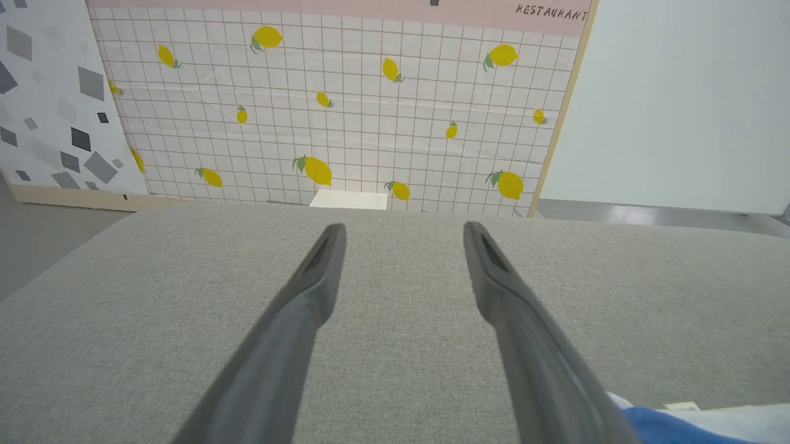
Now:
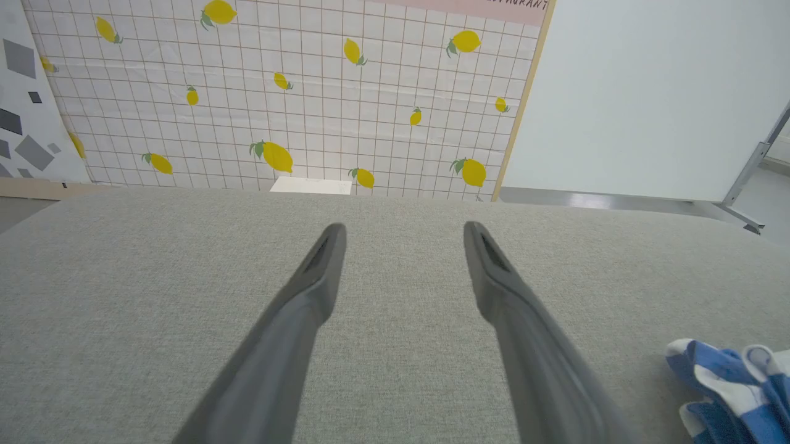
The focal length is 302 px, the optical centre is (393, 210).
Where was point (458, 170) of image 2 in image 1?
[494, 182]
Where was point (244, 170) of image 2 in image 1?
[286, 183]
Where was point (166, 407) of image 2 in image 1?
hidden
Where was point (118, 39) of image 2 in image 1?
[177, 64]
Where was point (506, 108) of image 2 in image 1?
[544, 120]
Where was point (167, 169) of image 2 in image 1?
[217, 183]
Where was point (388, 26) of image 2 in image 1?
[425, 44]
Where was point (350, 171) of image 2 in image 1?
[387, 184]
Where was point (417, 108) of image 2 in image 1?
[453, 122]
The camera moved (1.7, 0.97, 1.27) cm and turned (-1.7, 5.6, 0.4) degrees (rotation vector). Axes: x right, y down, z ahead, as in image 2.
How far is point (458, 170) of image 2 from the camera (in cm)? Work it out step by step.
Match in image 1: (494, 182)
Lens distortion: small
With the camera's turn undone = (494, 182) rotated by (1.7, -5.6, -0.4) degrees = (462, 173)
Parallax in x = 462 - 458 = 4 px, too small to triangulate
Depth ≈ 92.5 cm
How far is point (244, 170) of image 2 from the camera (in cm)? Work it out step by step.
Match in image 1: (286, 183)
Lens distortion: small
With the camera's turn undone = (286, 183) rotated by (1.7, -5.6, -0.4) degrees = (251, 174)
Parallax in x = 251 - 244 = 7 px, too small to triangulate
Depth ≈ 89.0 cm
